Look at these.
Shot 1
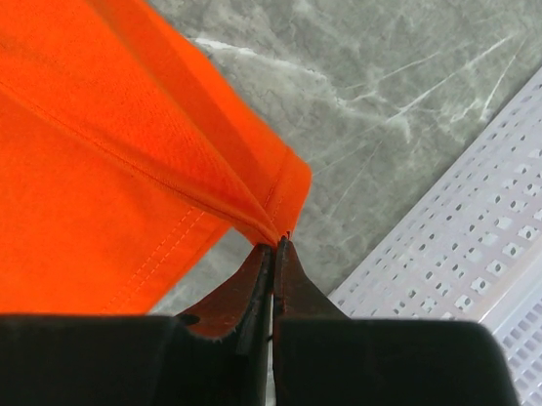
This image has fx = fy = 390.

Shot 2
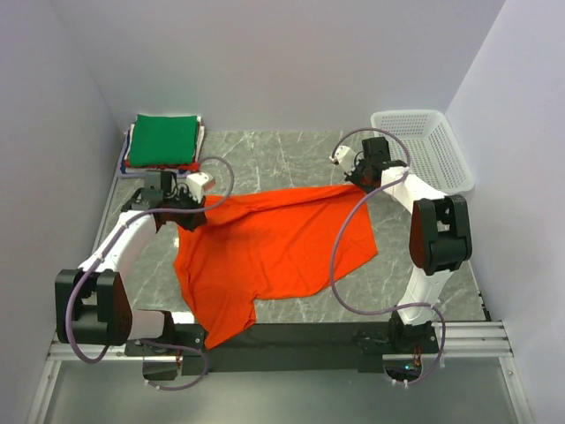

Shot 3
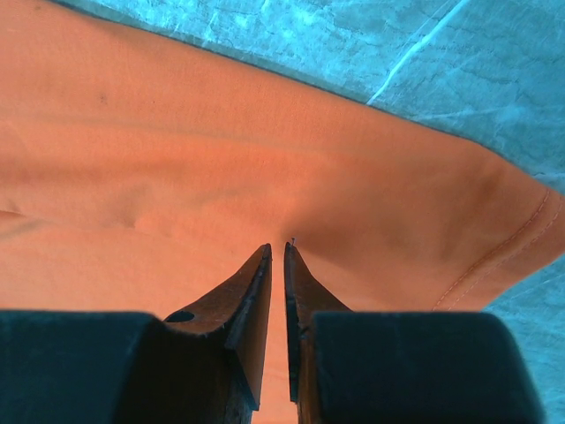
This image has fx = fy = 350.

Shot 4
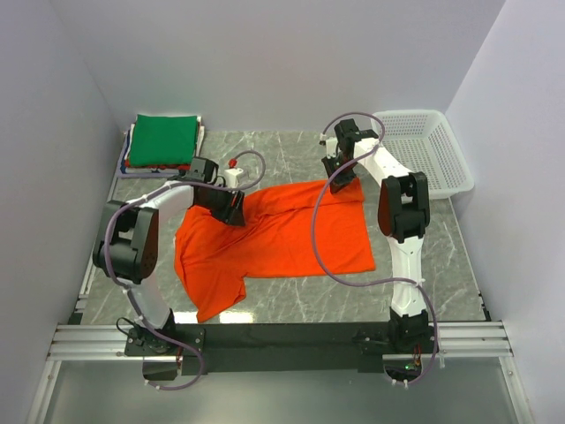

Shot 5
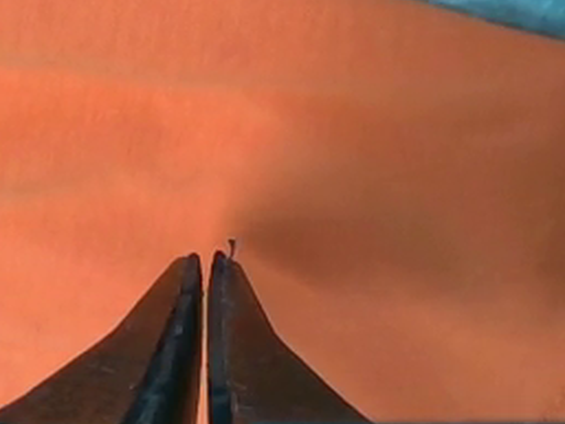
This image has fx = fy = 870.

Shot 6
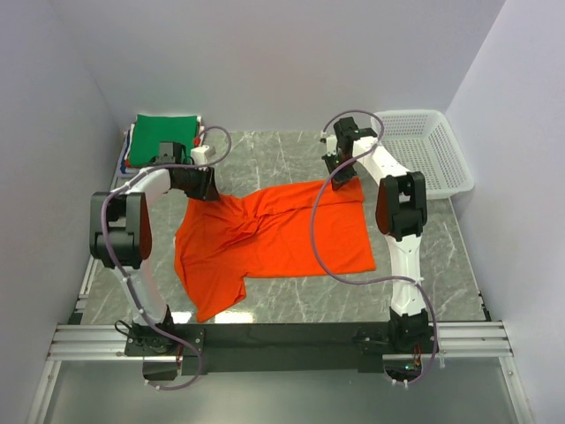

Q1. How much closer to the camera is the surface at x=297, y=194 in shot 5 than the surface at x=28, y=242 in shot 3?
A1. 5 cm

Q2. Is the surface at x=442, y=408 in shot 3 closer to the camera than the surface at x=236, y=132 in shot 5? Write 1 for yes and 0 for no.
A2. 1

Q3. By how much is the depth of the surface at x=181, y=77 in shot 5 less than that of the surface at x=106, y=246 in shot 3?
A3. 5 cm

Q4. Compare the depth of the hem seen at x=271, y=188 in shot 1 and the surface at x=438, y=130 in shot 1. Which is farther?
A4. The surface at x=438, y=130 in shot 1

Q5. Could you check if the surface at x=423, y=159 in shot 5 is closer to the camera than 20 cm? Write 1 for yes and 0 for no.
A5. 1

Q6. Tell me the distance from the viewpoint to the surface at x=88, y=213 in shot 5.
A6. Around 16 cm

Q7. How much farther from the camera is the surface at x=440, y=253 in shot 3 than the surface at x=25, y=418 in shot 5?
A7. 8 cm

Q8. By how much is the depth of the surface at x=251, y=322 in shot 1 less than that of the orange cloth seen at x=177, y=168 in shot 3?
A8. 8 cm

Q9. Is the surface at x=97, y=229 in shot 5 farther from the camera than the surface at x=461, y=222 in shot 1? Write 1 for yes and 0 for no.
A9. 0

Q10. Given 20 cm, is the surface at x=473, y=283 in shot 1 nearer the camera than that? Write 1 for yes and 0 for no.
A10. 1

